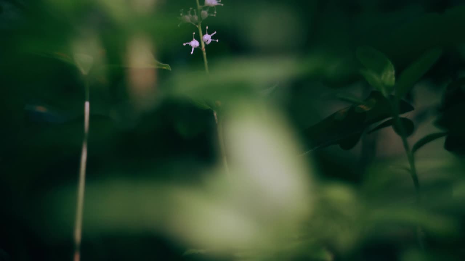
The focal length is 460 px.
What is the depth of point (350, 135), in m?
0.267
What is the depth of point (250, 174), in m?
0.150
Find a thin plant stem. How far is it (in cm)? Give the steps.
Pixel: (410, 161)
Opposite edges: (396, 94), (424, 248)
Size in the image = √((424 - 396)² + (248 - 94)²) = 157 px
Actual size ≈ 7.2 cm
Depth = focal length × actual size / size in the image = 460 × 7.2 / 157 = 21.1 cm
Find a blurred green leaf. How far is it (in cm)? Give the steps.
Pixel: (351, 122)
Opposite edges: (308, 142), (401, 100)
Size in the image = √((401 - 308)² + (142 - 100)²) = 102 px
Actual size ≈ 5.8 cm
Depth = focal length × actual size / size in the image = 460 × 5.8 / 102 = 26.2 cm
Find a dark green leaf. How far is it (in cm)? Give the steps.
Pixel: (416, 71)
Opposite edges: (395, 94), (439, 49)
Size in the image = √((439 - 395)² + (94 - 49)²) = 63 px
Actual size ≈ 2.8 cm
Depth = focal length × actual size / size in the image = 460 × 2.8 / 63 = 20.4 cm
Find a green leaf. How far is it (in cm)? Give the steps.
Pixel: (144, 65)
Opposite edges: (107, 65), (170, 66)
Size in the image = √((170 - 107)² + (66 - 65)²) = 63 px
Actual size ≈ 3.0 cm
Depth = focal length × actual size / size in the image = 460 × 3.0 / 63 = 21.9 cm
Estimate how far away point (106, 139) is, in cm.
30.2
